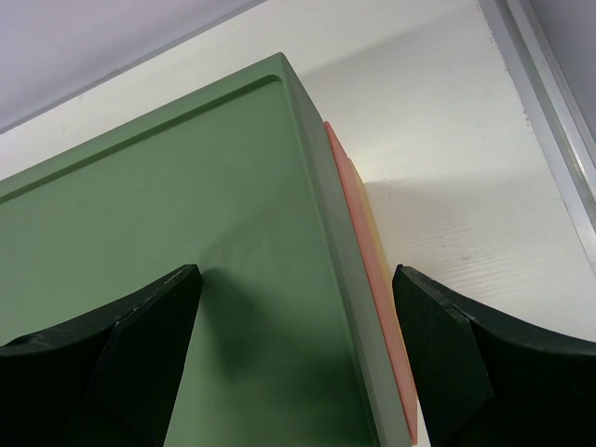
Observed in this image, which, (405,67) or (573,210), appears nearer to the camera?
(573,210)

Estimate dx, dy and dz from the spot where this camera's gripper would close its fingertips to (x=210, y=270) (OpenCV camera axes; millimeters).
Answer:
(-35, -1, 2)

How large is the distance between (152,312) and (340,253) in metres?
0.070

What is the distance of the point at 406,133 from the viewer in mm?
352

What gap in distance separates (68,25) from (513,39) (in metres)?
0.490

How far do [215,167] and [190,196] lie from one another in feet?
0.055

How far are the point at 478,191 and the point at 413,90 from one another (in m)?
0.116

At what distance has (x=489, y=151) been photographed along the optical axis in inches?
12.80

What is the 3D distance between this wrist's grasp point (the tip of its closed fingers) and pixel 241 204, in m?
0.036

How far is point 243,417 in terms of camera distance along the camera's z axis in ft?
0.449

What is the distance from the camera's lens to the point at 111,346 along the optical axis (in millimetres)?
80

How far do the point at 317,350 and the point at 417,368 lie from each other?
0.113ft

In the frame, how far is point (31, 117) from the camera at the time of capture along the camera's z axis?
21.12 inches

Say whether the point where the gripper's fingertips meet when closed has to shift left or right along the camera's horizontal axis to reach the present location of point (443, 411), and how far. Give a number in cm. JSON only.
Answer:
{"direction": "right", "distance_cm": 4.0}

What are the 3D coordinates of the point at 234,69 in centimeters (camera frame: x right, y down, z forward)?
(-7.1, -17.9, 42.9)

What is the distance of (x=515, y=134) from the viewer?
12.62 inches

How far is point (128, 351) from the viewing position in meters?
0.088

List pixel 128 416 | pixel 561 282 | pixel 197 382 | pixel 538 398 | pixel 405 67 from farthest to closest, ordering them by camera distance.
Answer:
pixel 405 67 > pixel 561 282 > pixel 197 382 > pixel 128 416 > pixel 538 398

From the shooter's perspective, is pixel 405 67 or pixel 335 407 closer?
pixel 335 407

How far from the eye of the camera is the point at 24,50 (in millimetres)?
451

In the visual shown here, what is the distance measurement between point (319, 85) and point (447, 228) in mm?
197

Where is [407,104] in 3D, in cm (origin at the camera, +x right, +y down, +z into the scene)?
(11.0, -11.4, 35.6)

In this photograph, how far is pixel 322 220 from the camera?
13.8cm

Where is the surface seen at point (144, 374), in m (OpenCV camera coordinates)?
(-0.040, 0.041, 0.097)

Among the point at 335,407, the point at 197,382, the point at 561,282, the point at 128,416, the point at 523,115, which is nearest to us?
the point at 128,416

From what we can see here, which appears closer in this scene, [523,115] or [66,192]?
[66,192]

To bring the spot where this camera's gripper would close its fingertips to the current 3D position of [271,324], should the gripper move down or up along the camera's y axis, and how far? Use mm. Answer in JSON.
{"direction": "down", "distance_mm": 18}
